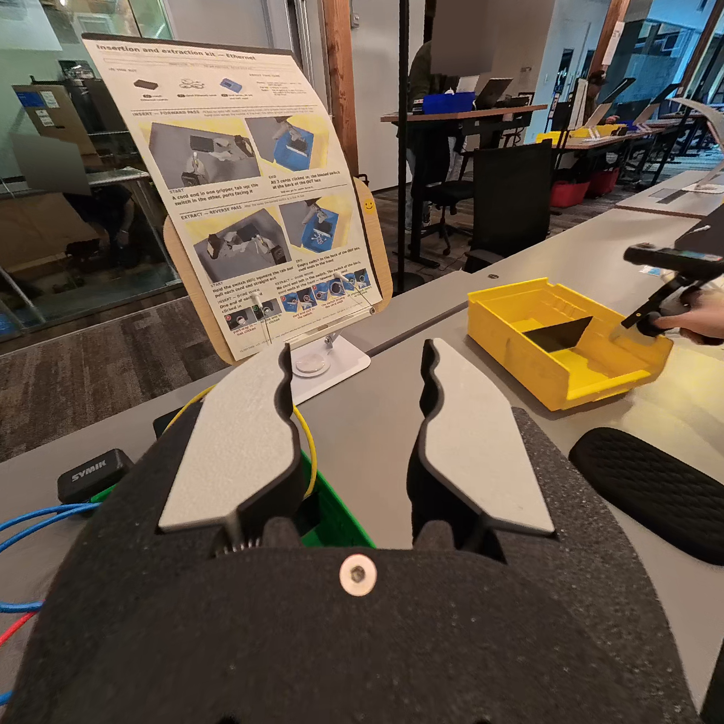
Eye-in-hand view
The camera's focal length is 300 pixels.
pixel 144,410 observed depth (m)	0.580
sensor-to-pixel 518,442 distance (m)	0.079
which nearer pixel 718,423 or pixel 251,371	pixel 251,371
